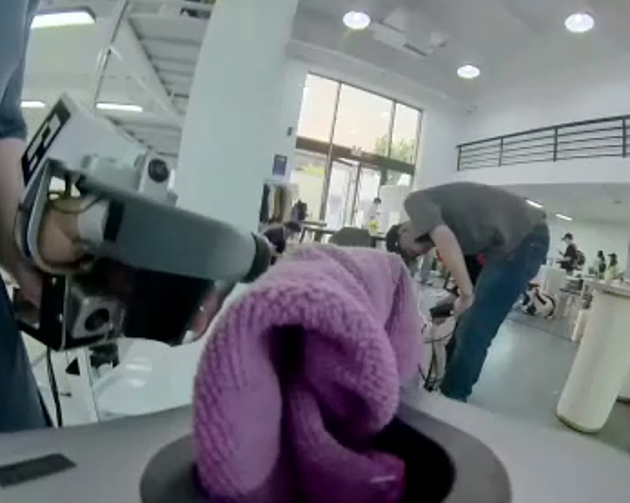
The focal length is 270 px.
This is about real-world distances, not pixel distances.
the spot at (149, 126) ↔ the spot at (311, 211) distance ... 5.08m
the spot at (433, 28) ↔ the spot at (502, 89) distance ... 2.38m
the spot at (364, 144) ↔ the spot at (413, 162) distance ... 1.36m
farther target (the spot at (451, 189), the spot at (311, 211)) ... the spot at (311, 211)
